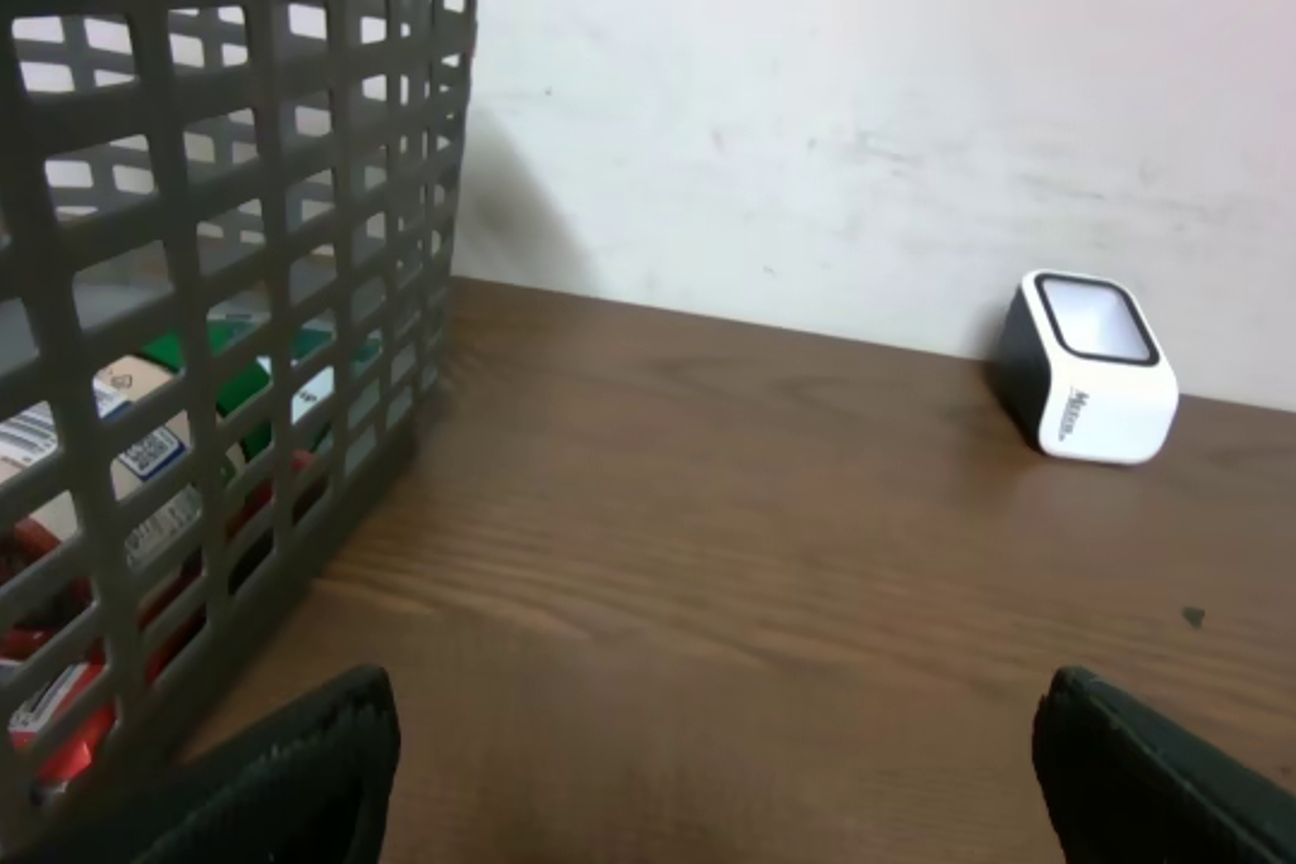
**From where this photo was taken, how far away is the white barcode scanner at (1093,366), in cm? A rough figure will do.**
The white barcode scanner at (1093,366) has a depth from the camera of 48 centimeters.

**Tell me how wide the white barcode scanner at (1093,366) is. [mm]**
The breadth of the white barcode scanner at (1093,366) is about 128 millimeters.

